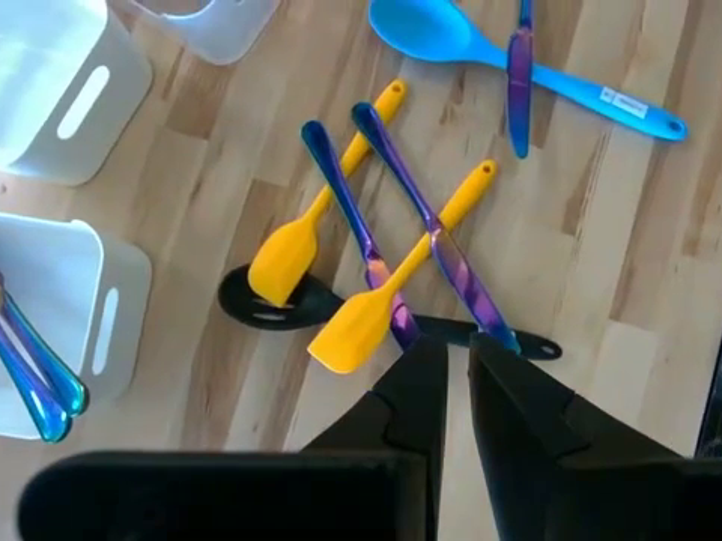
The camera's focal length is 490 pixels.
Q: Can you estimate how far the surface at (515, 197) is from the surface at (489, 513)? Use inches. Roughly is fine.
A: 10
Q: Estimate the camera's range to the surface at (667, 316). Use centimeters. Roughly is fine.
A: 37
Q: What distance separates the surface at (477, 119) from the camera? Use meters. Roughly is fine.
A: 0.40
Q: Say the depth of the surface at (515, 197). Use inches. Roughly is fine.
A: 15
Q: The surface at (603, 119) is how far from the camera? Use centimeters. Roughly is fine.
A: 39
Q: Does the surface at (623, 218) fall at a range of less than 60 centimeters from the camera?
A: yes
